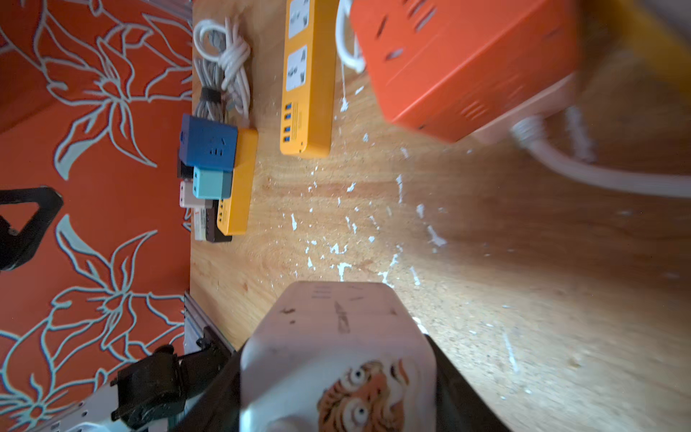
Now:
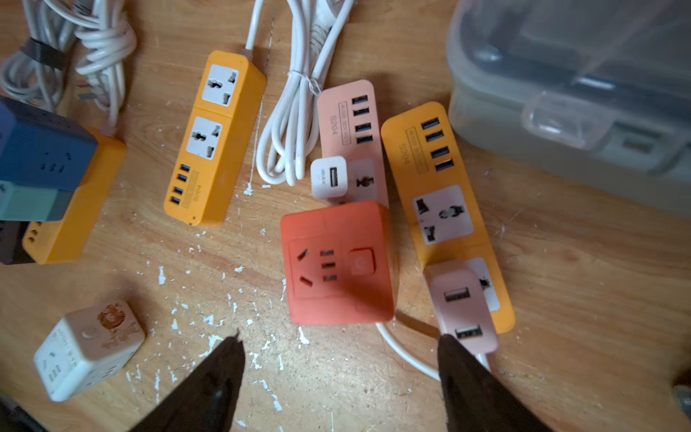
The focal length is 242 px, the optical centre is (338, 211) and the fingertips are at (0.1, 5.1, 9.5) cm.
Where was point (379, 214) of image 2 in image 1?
out of view
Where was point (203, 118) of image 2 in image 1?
[292, 53]
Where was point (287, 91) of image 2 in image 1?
out of view
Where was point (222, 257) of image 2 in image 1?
[334, 183]
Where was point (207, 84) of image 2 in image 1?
[290, 23]
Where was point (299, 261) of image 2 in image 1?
[378, 39]
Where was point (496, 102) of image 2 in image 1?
out of view
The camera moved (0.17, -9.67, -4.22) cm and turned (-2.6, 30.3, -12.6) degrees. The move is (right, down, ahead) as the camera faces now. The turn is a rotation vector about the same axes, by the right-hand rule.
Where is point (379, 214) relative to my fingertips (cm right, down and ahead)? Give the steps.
In image 1: out of view, so can't triangulate
Estimated depth ≈ 12.6 cm
Right of the camera = (x - centre x) · depth / focal length = (379 - 338) · 12.6 / 242 = 2.1 cm
Down from the camera = (y - centre y) · depth / focal length = (214 - 211) · 12.6 / 242 = 0.2 cm
Offset = (right, down, depth) - fingertips = (2.1, 0.2, 12.6) - (0.1, 5.1, 9.5) = (2.0, -4.9, 3.1) cm
Would closing now pinch that exact spot? no
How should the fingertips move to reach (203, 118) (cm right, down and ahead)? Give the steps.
In image 1: (292, 53)
Lens distortion: small
With the camera's turn undone = (292, 53) rotated by (2.6, -30.3, 12.6) degrees = (178, -30)
Shift in y = -30 - 118 = -148 px
Pixels from centre = -30 - 211 = -241 px
Depth = (focal length · move down - pixels from centre · move ahead) / shift = (242 · (-9.67) - (-241) · (-4.22)) / (-148) = (-2340.14 - 1017.02) / (-148) = -3357.16 / (-148) = 22.7 cm
Right of the camera ≈ -12.7 cm
Down from the camera ≈ -8.0 cm
Offset = (right, down, depth) - fingertips = (-12.7, -8.0, 22.7) - (0.1, 5.1, 9.5) = (-12.8, -13.1, 13.2) cm
Would closing now pinch that exact spot? no
